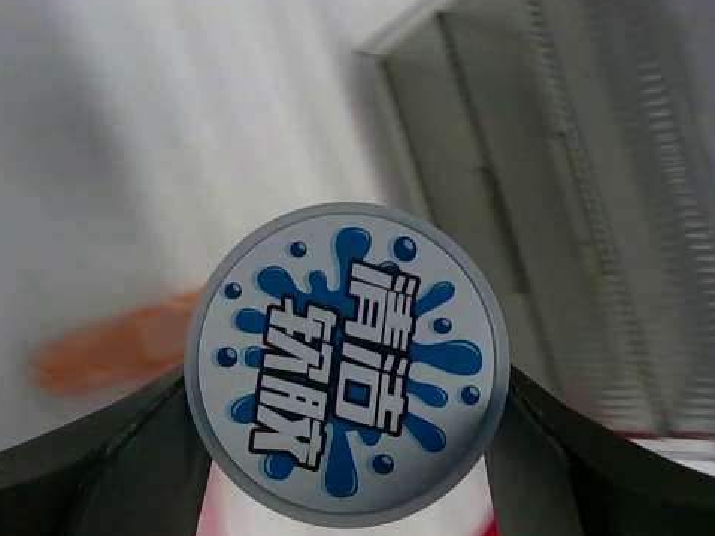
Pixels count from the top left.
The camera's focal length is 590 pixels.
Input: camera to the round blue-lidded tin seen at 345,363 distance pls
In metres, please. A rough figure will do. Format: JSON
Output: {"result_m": 0.11}
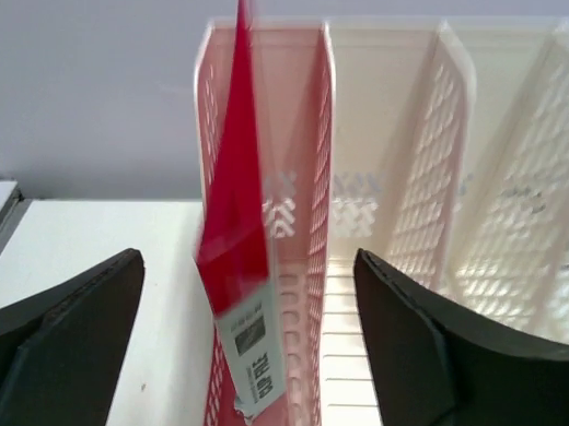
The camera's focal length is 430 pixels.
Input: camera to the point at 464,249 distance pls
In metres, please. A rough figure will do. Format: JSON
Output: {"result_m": 0.45}
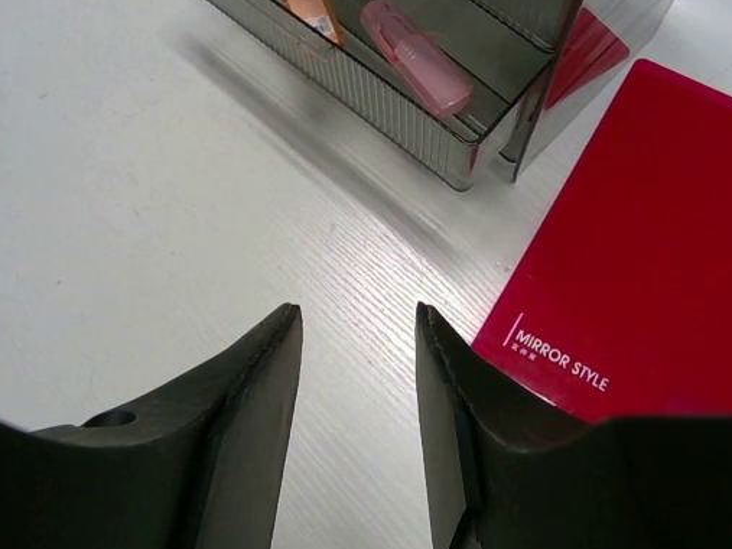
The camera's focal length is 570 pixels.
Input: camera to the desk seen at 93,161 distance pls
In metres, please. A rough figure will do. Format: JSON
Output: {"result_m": 0.38}
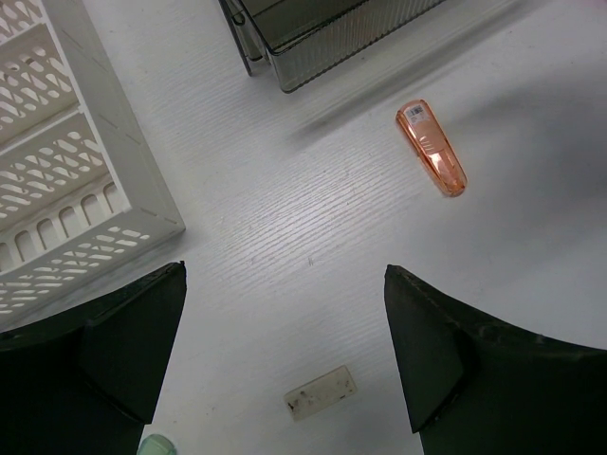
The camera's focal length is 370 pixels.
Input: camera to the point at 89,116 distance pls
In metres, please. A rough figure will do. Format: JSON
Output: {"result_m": 0.25}
